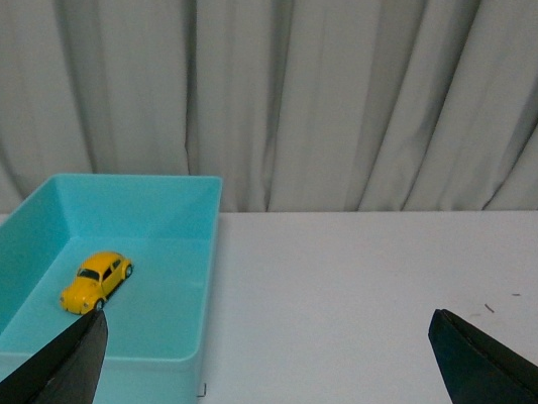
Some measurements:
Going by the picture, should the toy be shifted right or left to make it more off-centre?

left

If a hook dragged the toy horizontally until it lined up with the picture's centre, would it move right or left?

right

